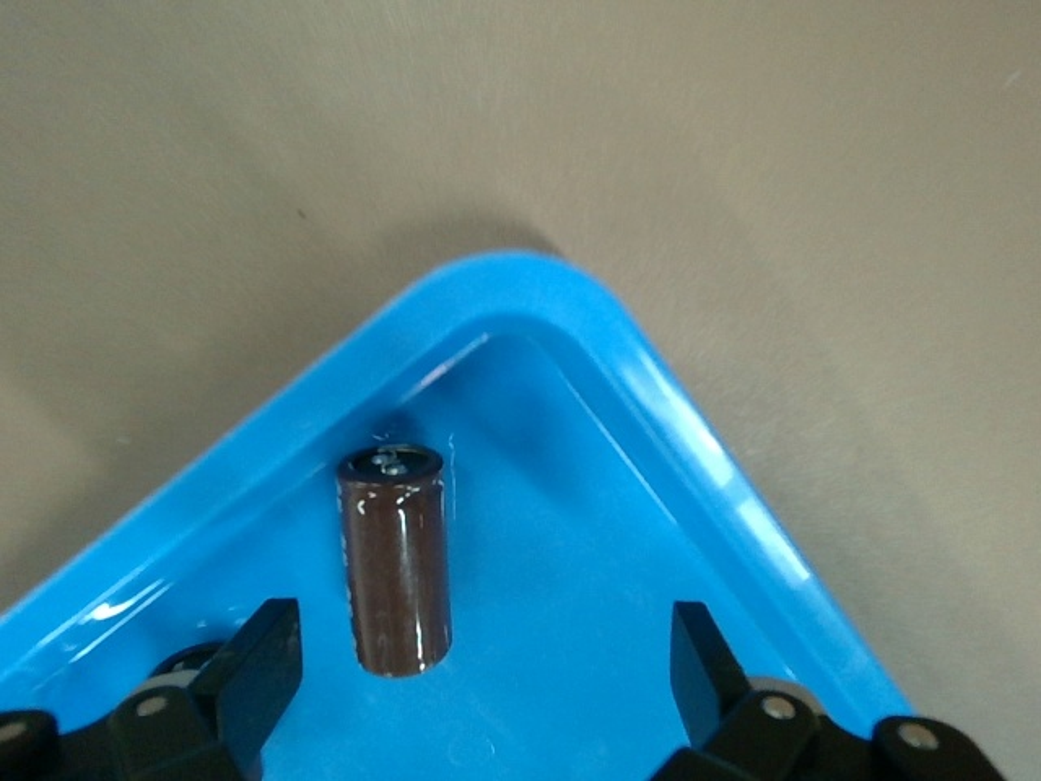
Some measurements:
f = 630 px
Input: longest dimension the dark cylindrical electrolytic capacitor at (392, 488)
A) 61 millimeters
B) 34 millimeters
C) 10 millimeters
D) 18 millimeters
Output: A) 61 millimeters
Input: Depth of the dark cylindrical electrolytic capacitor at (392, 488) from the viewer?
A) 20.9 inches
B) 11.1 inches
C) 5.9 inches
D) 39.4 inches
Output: C) 5.9 inches
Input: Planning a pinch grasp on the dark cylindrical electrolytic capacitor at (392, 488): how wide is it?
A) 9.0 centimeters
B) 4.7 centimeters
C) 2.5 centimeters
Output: C) 2.5 centimeters
